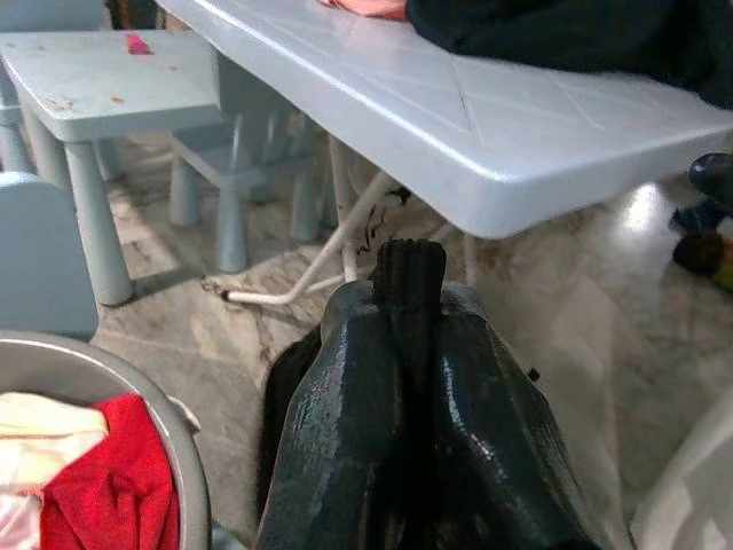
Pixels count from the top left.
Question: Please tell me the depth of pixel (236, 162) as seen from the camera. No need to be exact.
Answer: approx. 42 inches

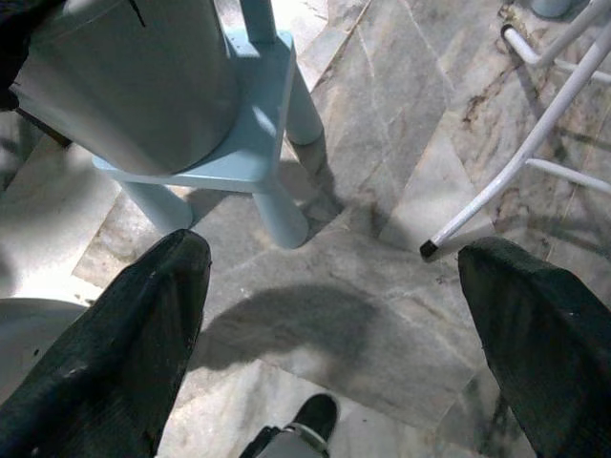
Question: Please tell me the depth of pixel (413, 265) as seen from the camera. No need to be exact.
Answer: approx. 30 inches

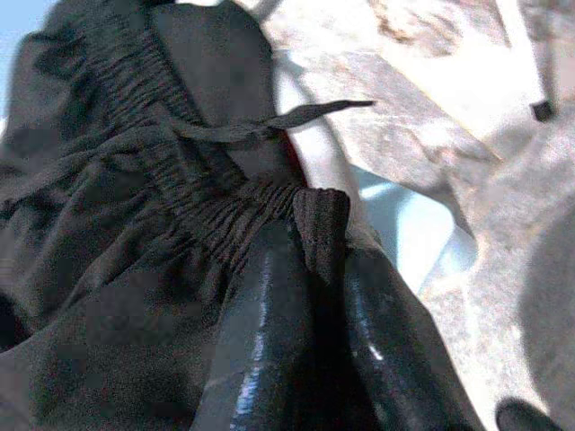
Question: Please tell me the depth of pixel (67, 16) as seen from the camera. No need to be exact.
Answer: approx. 5 inches

